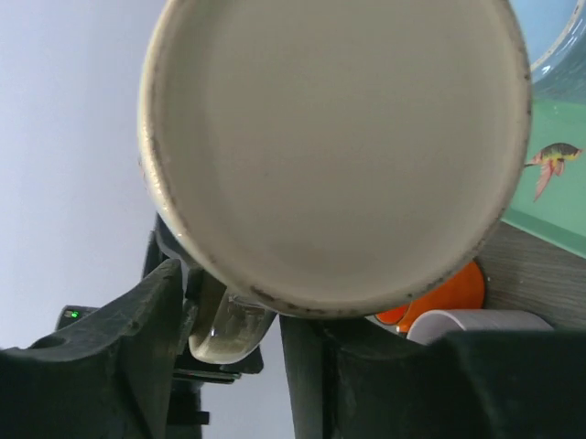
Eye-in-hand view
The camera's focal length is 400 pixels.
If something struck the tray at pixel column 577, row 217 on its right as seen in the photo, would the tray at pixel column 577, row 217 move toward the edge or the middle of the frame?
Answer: The middle.
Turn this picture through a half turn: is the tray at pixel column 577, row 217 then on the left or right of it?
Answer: Left.
